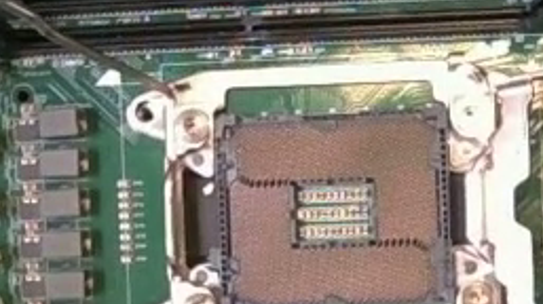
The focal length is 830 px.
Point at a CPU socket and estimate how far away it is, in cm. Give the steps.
Location: (334, 212)
Endpoints: (165, 219), (513, 205)
Span in the image = √((513 - 165)² + (219 - 205)²) = 348 px
Real span ≈ 8.6 cm
Depth = focal length × real span / span in the image = 830 × 8.6 / 348 = 20.5 cm
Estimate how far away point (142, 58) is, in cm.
21.7
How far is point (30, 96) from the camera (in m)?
0.218
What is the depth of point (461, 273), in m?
0.211
